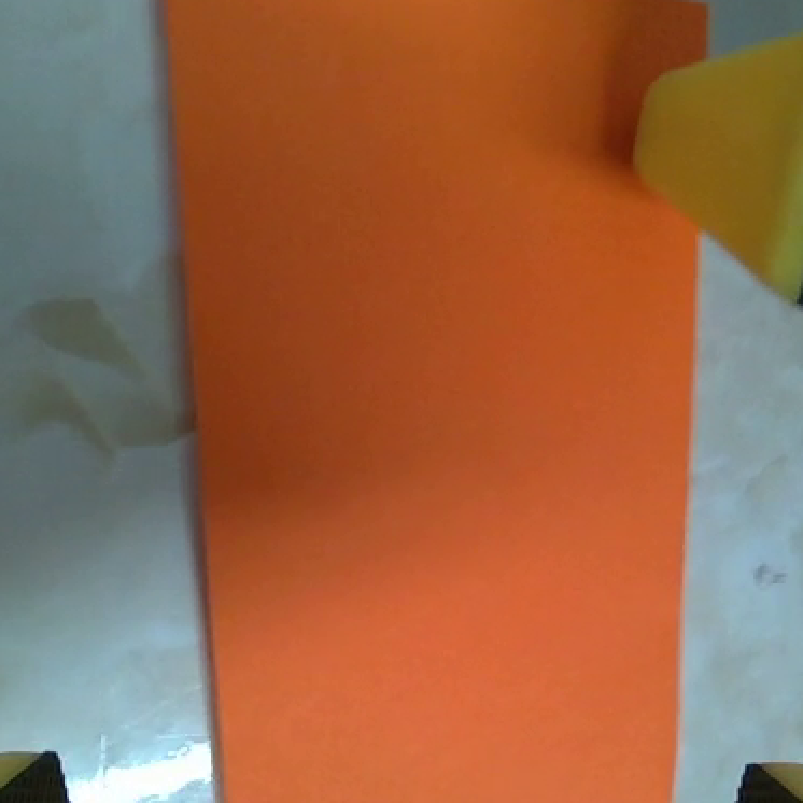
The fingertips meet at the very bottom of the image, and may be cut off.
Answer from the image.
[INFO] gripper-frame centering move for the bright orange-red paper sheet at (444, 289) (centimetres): 0.7 right and 4.0 up
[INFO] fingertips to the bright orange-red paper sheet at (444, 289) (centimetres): 8.4
